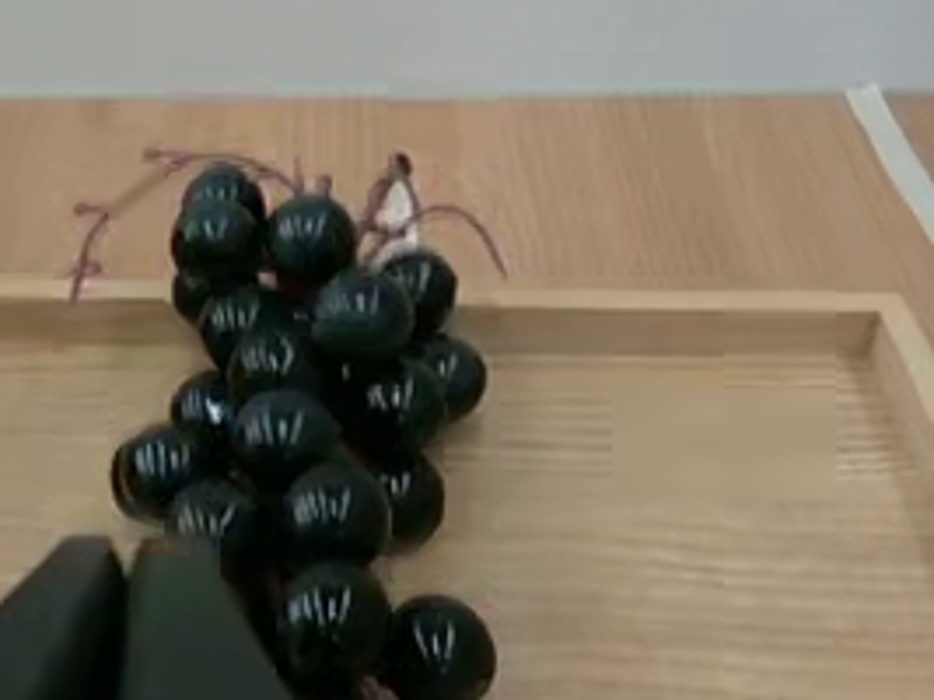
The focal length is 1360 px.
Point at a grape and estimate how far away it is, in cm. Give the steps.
Position in the image: (306, 449)
Edges: (236, 458), (324, 407)
Size in the image = sqrt((324 - 236)**2 + (458 - 407)**2) = 102 px
Physical size ~ 2.0 cm
Depth = focal length * physical size / size in the image = 1360 * 2.0 / 102 = 26.7 cm
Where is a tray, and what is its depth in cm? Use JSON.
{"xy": [732, 537], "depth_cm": 30.1}
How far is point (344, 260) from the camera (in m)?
0.310
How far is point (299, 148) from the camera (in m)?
0.466
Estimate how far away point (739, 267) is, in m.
0.397
